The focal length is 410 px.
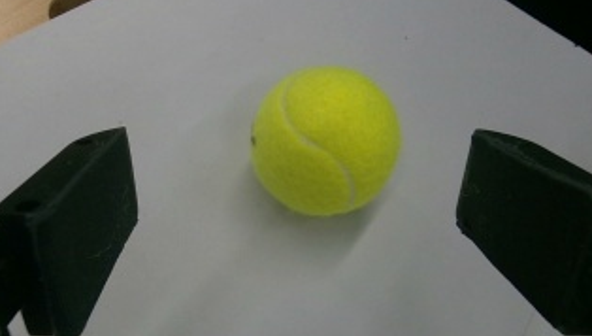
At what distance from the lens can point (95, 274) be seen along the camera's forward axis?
0.079 m

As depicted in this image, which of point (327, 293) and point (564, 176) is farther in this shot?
point (327, 293)

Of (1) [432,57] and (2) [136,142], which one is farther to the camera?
(1) [432,57]

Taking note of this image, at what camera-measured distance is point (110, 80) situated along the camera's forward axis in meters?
0.219

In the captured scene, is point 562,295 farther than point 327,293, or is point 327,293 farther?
point 327,293

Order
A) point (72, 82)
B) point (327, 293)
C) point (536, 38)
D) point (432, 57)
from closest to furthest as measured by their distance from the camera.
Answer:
point (327, 293)
point (72, 82)
point (432, 57)
point (536, 38)

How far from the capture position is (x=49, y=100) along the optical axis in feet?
0.670

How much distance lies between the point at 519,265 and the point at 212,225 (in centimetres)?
13.4

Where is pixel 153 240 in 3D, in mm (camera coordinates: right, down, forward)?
(-64, 33, 178)

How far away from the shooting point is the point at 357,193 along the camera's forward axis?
6.66 inches

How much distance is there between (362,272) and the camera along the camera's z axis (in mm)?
195

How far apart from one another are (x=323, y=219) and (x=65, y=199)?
14.7 cm

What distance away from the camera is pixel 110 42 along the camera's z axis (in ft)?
0.766

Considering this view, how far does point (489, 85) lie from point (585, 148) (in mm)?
73

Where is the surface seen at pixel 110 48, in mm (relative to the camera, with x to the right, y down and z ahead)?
(-107, -69, 231)

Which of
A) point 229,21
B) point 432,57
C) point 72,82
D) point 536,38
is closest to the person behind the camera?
point 72,82

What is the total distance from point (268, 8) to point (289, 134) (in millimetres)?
152

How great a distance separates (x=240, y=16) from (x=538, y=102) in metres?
0.212

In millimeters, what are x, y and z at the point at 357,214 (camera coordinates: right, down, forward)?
(31, 24, 211)

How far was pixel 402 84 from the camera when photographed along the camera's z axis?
0.891ft

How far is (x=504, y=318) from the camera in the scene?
0.201 m

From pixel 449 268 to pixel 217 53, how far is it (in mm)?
177

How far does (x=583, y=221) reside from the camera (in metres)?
0.072
